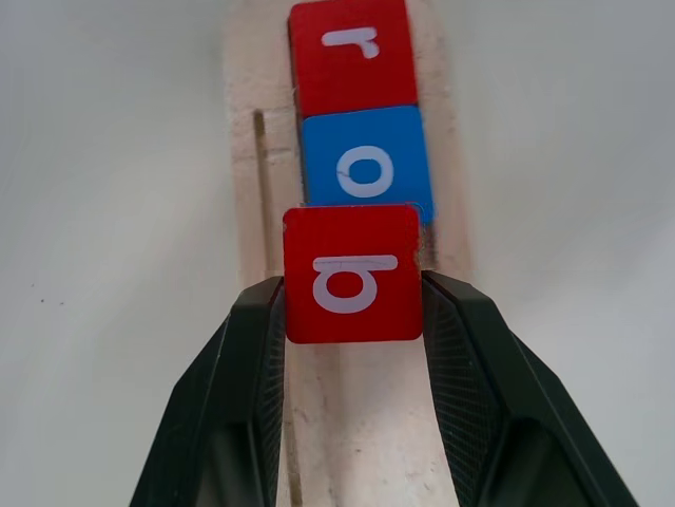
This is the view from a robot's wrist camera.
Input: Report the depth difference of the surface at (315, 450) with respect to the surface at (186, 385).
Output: 0.053 m
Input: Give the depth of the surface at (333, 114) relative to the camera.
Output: 0.114 m
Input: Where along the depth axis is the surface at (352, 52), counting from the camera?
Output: 0.114 m
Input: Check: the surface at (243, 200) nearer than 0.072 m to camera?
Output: No
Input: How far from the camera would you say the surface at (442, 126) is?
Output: 0.121 m
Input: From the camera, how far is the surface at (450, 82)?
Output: 0.127 m
